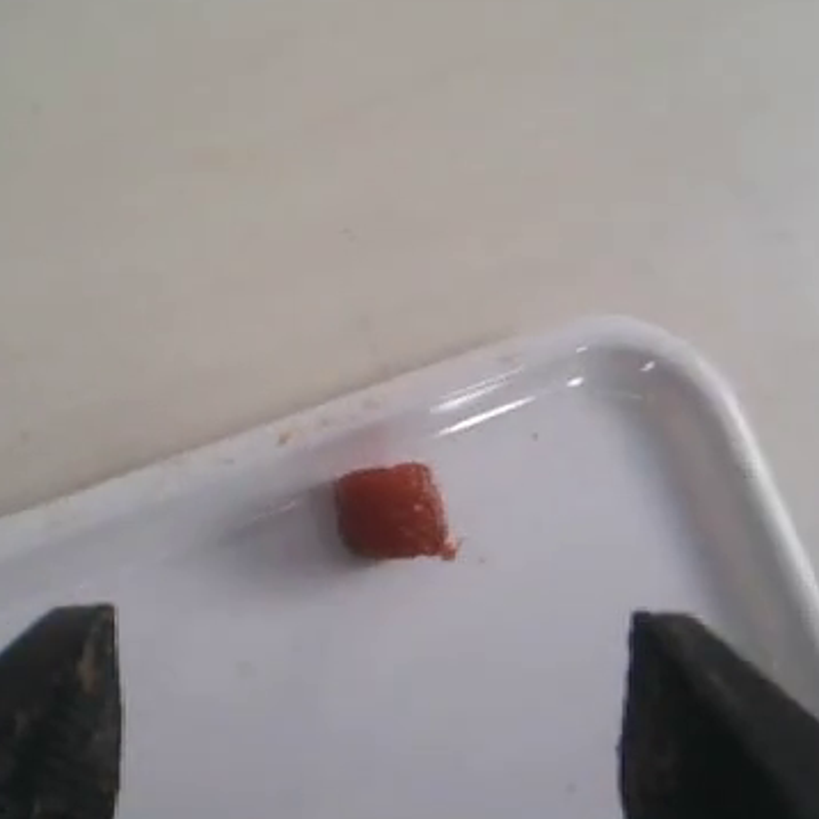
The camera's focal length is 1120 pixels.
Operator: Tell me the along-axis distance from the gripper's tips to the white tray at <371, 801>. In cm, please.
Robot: Approx. 7.6 cm.
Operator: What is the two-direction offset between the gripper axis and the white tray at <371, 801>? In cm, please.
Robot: Left by 0.2 cm / down by 7.9 cm.
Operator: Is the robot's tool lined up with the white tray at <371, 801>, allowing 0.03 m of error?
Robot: no
